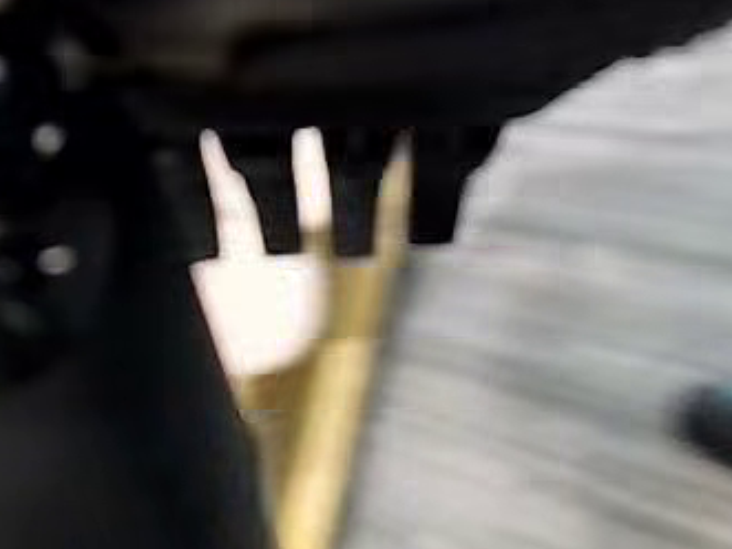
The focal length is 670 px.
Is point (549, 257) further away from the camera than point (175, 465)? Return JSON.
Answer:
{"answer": true}
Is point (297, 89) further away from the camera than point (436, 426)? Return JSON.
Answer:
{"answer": false}
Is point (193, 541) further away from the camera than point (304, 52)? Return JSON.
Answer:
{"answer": true}
